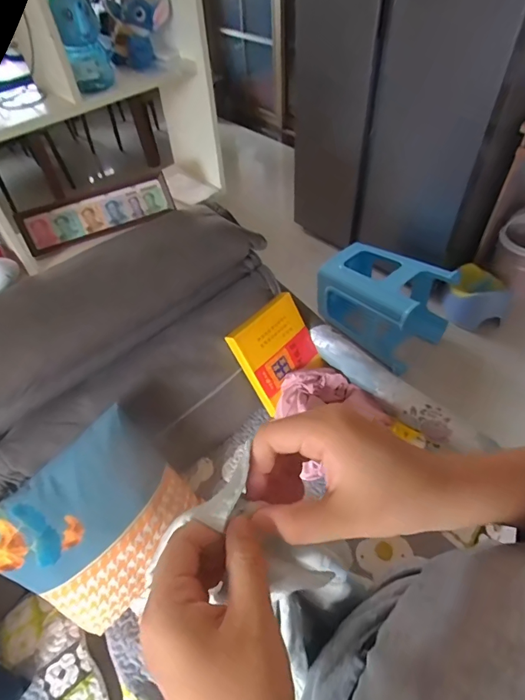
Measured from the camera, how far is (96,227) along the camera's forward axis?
3.735 ft

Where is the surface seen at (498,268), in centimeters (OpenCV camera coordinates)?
(124.2, -42.7, 221.7)

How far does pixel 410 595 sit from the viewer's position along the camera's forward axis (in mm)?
308

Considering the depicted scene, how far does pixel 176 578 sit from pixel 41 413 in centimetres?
77.1

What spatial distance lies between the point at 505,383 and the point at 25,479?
6.952ft

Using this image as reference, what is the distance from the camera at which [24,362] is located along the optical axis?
2.767 ft

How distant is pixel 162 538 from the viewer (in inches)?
35.33

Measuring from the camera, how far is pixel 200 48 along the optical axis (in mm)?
1066

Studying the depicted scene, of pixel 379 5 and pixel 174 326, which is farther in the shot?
pixel 379 5

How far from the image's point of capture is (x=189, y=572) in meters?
0.221

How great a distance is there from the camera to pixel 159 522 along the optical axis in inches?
35.41

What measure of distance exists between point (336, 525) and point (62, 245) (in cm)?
111.2

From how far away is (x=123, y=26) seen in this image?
104.2cm

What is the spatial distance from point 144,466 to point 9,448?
26.5cm

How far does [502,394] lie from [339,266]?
3.195ft

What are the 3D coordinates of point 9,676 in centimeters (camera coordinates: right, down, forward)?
(-49.8, 64.4, 81.8)

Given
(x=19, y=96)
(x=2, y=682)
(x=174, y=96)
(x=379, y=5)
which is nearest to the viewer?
(x=2, y=682)

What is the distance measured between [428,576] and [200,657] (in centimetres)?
19.6

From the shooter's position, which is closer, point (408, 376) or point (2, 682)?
point (2, 682)

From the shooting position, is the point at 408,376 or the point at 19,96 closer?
the point at 19,96

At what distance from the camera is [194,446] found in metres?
1.120

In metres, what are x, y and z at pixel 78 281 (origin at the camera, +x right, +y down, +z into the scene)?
(-0.401, -0.148, 0.915)

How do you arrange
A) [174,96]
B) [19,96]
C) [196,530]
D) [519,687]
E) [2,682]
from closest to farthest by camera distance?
[519,687] < [196,530] < [2,682] < [19,96] < [174,96]
